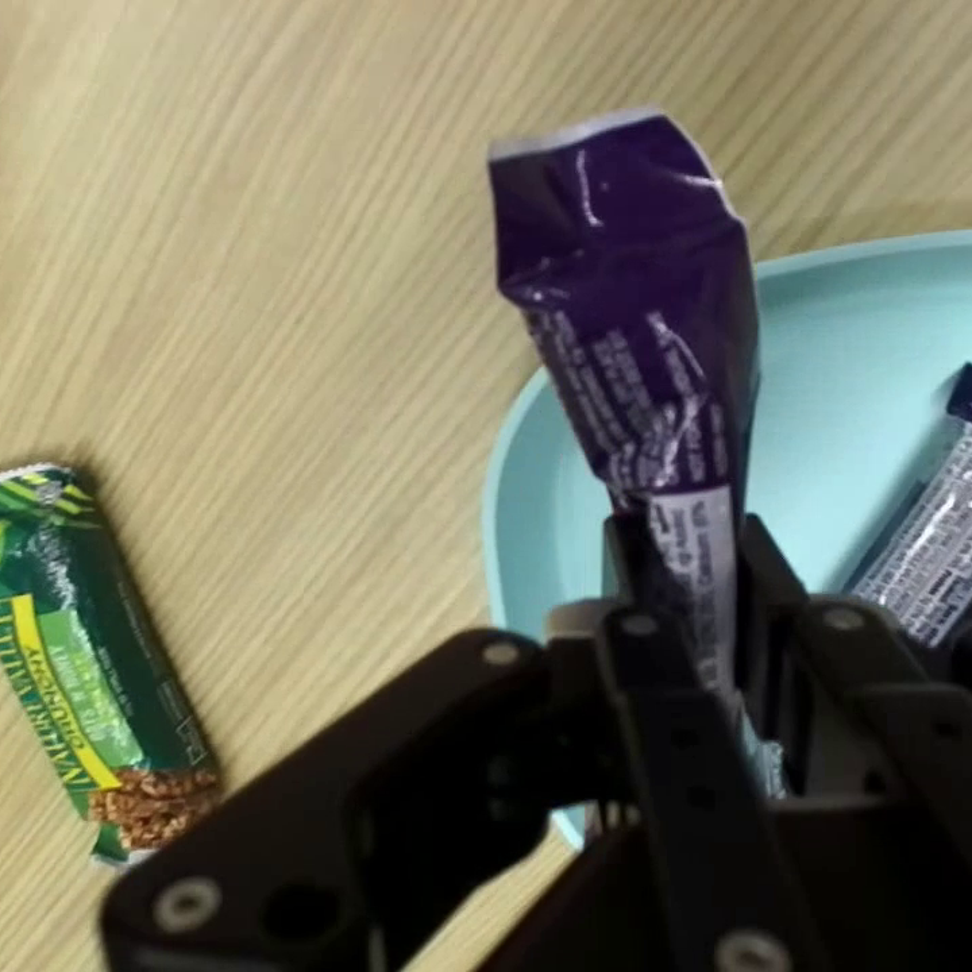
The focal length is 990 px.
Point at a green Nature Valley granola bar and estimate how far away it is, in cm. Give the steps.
Pixel: (27, 535)
Edge pixels: (12, 688), (150, 625)
Size in the image = √((150 − 12)² + (688 − 625)²) = 152 px
True size ≈ 4.4 cm
Depth = focal length × true size / size in the image = 990 × 4.4 / 152 = 28.7 cm
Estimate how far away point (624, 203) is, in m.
0.130
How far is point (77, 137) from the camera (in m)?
0.269
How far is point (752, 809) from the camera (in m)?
0.085
